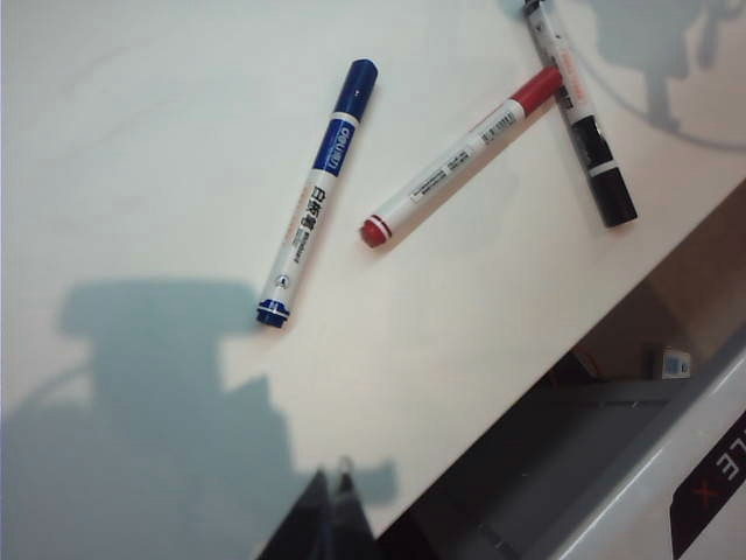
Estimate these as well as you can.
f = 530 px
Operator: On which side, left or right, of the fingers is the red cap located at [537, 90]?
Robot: right
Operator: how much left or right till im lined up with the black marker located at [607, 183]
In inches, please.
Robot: right: 5
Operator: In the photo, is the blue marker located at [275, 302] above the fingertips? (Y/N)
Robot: Y
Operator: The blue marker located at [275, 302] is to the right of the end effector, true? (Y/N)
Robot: N
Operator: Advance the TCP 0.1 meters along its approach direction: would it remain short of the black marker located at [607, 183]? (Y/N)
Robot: Y
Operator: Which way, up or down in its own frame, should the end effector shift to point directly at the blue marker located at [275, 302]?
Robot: down
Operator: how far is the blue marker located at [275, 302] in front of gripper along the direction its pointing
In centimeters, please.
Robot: 15
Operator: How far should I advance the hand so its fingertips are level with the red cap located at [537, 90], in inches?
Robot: 10
